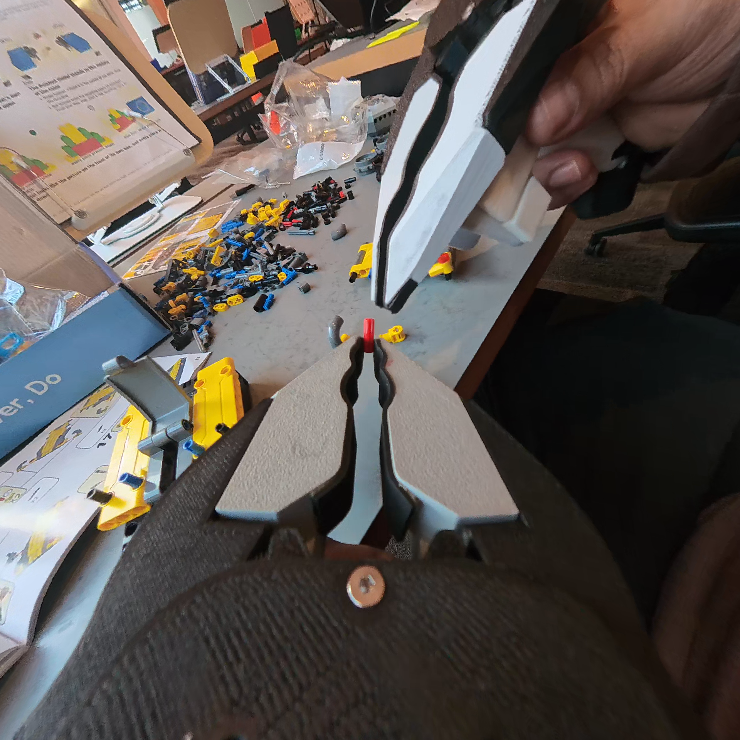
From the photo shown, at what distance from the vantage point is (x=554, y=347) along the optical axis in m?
0.266

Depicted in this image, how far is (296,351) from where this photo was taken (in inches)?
8.87

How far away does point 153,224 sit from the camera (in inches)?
22.26

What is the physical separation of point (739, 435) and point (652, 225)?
44.01 inches

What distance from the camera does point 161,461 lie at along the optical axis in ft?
0.494

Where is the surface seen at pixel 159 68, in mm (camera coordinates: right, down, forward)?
(-2843, -4083, 4198)

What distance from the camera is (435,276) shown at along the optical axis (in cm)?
23.0

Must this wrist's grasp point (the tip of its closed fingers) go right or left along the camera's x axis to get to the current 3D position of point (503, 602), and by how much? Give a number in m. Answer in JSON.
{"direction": "right", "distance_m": 0.021}

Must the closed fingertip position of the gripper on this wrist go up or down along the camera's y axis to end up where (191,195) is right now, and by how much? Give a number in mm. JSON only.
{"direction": "up", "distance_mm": 349}

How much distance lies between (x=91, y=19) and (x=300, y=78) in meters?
0.316

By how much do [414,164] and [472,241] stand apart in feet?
0.177

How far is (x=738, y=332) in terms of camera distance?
0.746ft

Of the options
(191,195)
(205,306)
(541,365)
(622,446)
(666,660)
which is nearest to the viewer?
(666,660)

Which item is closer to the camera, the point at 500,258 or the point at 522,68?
the point at 522,68

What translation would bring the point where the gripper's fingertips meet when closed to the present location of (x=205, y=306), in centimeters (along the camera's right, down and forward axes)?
(-15.6, -4.5, 14.2)

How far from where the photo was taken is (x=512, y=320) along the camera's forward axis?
20.4 cm

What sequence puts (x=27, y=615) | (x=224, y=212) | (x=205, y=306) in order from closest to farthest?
(x=27, y=615) → (x=205, y=306) → (x=224, y=212)

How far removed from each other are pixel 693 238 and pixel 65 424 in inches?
18.35

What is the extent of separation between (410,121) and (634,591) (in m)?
0.260

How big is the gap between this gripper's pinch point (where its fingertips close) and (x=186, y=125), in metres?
0.625

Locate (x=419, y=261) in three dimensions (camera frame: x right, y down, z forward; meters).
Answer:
(0.019, -0.041, 0.118)

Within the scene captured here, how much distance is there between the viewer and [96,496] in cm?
14.2

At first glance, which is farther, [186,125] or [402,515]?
[186,125]

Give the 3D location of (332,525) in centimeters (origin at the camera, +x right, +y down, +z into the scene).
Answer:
(-0.9, 3.8, 7.5)

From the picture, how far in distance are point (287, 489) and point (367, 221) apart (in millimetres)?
310

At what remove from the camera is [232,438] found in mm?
81

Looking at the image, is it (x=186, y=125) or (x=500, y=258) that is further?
(x=186, y=125)
